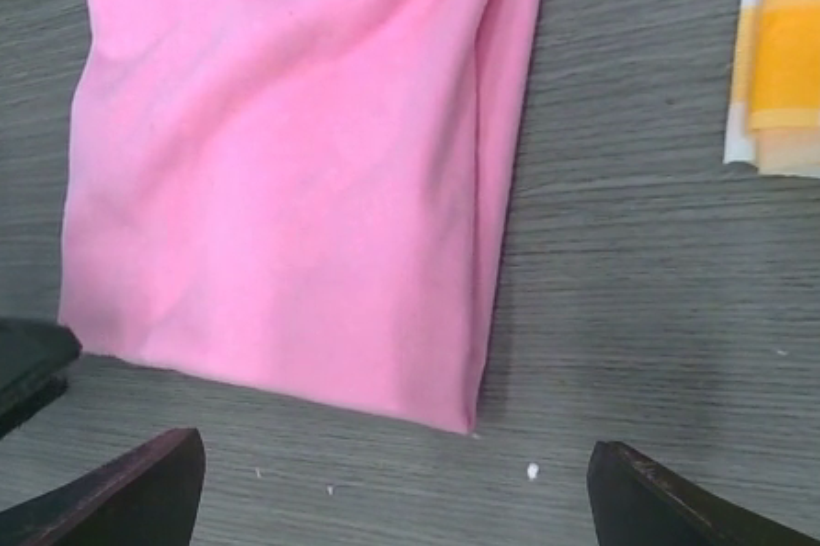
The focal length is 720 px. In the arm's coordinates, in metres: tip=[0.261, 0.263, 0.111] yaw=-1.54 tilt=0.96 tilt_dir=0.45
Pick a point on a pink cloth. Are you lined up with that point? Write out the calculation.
Pink cloth: pixel (298, 105)
Going straight down, the gripper lands at: (544, 422)
Error right in the image ≈ -0.080 m
Error up in the image ≈ 0.107 m
Image right, in the arm's axes = (cos(yaw), sin(yaw)) = (cos(-1.54), sin(-1.54)) = (0.031, -1.000)
Image up, in the arm's axes = (-sin(yaw), cos(yaw)) = (1.000, 0.031)
Move = error right * image right + error up * image up = -0.080 * (0.031, -1.000) + 0.107 * (1.000, 0.031) = (0.105, 0.083) m
New position = tip + move = (0.261, 0.263) + (0.105, 0.083) = (0.366, 0.346) m
Distance to move = sqrt(0.105^2 + 0.083^2) = 0.134 m
Lined up (within 0.02 m)? 0.134 >= 0.02, so no
